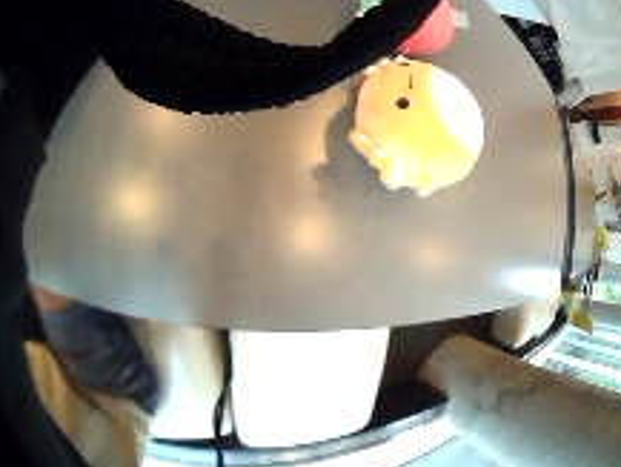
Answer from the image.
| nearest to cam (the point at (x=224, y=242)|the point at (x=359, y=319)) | The point at (x=224, y=242). |
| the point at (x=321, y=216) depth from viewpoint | 17.0 cm. |
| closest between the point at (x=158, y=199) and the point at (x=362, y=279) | The point at (x=158, y=199). |
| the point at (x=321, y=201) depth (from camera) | 16.9 cm. |
